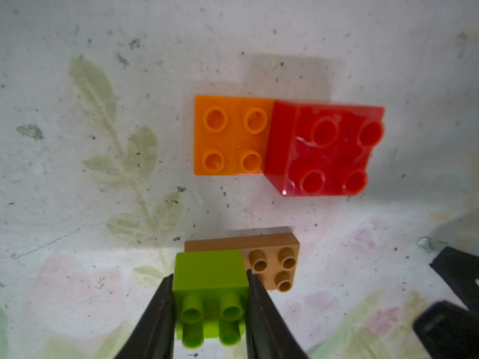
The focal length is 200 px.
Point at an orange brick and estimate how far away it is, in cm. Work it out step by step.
Position in the image: (230, 120)
Edges: (194, 135), (268, 135)
Apparent size = 268 − 194 = 74 px
Real size ≈ 3.1 cm
Distance from the camera = focal length × real size / apparent size = 200 × 3.1 / 74 = 8.4 cm
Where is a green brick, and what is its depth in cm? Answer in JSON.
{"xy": [210, 279], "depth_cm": 8.5}
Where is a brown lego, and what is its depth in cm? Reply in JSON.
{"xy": [268, 251], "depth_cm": 11.1}
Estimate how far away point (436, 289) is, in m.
0.15
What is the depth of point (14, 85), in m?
0.08
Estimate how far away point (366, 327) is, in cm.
16.3
